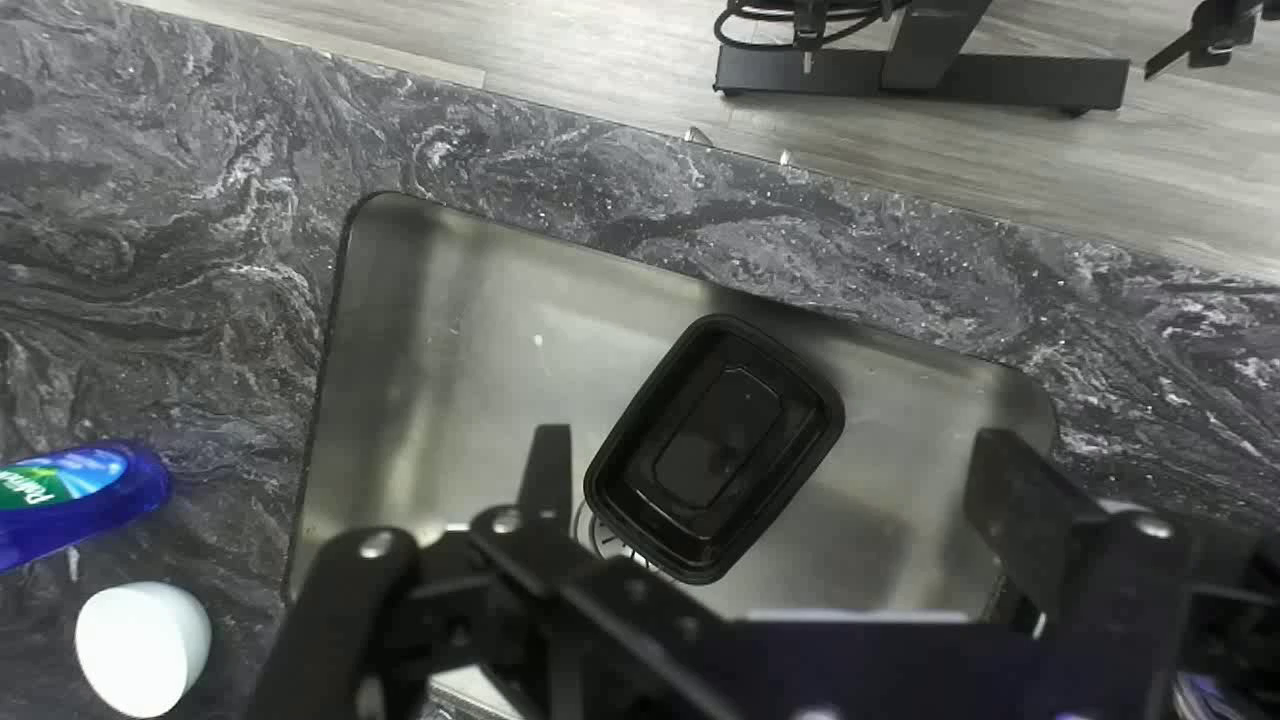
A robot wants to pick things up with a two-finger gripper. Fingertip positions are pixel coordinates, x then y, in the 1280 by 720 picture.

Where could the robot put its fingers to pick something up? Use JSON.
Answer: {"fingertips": [[752, 474], [794, 507]]}

